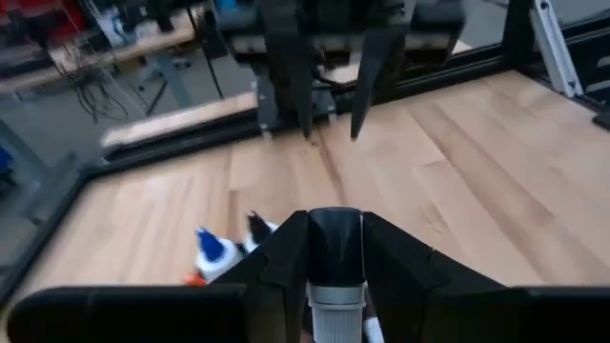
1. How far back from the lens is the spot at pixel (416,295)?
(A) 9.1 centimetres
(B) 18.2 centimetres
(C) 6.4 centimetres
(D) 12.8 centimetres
C
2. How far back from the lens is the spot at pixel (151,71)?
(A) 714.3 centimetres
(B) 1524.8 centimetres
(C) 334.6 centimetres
C
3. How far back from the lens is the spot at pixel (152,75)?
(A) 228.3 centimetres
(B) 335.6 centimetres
B
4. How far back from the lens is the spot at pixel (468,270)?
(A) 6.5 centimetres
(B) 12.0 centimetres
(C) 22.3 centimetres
A
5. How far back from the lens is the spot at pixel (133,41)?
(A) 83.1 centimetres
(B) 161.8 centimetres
B
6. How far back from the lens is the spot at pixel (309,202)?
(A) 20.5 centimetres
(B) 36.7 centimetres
B
